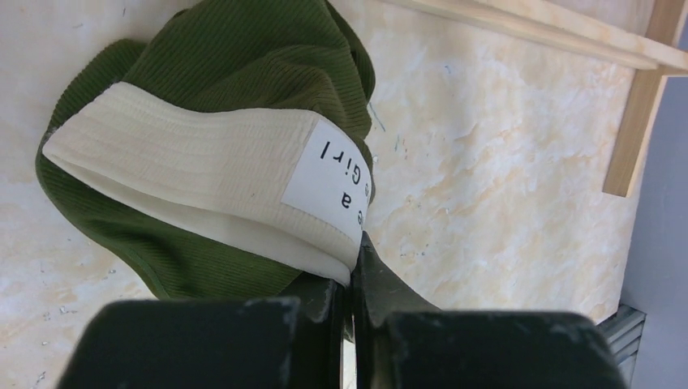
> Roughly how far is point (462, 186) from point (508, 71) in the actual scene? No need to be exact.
approx 10 cm
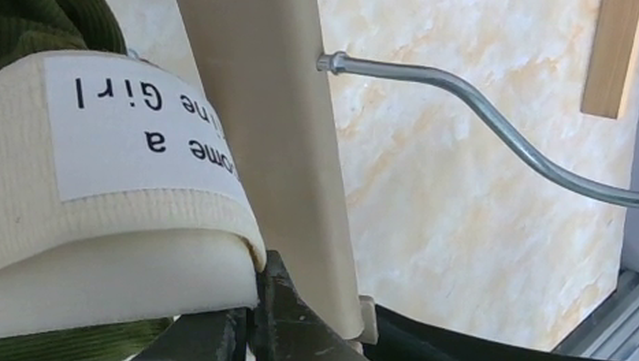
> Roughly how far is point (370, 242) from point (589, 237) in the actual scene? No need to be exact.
approx 26 cm
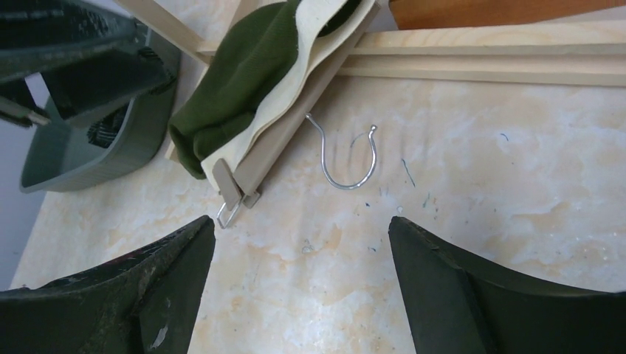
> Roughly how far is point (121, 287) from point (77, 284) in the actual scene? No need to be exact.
approx 1 cm
